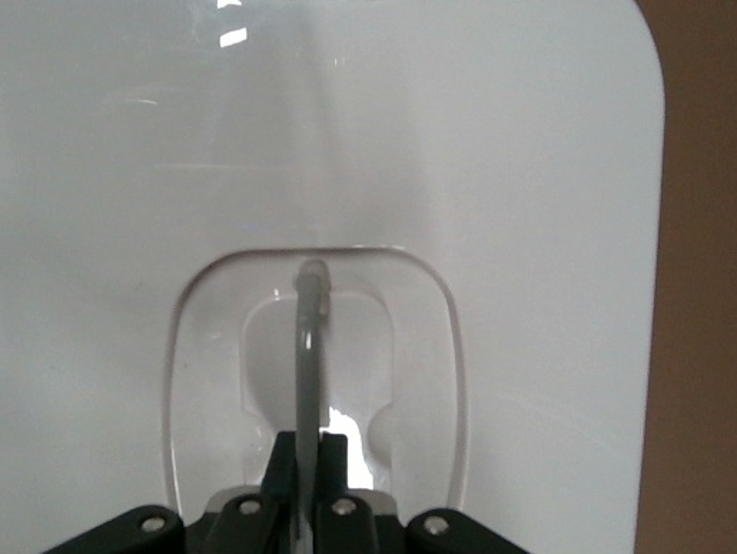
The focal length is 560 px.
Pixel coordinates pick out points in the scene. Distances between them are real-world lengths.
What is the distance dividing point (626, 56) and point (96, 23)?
156 millimetres

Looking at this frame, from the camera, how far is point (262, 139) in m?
0.160

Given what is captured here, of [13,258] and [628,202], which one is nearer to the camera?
[13,258]

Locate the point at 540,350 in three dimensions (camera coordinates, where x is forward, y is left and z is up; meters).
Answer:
(0.182, -0.055, -0.024)

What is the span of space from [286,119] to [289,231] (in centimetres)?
3.3

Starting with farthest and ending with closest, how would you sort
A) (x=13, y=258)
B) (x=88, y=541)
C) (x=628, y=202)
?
(x=628, y=202)
(x=13, y=258)
(x=88, y=541)

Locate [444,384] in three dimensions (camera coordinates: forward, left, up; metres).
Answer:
(0.179, -0.024, -0.034)

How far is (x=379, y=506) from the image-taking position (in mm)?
125

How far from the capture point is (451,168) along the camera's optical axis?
17.0 centimetres

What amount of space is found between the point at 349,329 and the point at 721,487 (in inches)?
17.81

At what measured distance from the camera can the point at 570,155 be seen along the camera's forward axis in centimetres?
17.5

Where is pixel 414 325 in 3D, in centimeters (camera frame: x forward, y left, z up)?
(17.6, -1.4, -1.5)

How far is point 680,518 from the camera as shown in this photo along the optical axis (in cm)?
47.5

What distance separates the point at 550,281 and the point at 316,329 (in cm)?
7.6

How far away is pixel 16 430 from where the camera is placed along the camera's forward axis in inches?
6.33

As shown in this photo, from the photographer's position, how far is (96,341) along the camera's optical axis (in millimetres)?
163

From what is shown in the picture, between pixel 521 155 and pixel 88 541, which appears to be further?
pixel 521 155

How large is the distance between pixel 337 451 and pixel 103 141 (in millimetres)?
109

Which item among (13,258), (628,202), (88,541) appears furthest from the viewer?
(628,202)

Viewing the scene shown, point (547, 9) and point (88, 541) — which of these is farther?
point (547, 9)

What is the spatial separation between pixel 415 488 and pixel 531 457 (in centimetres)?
4.0

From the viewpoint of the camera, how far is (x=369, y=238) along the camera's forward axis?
0.558 ft

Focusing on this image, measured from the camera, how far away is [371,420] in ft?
0.586
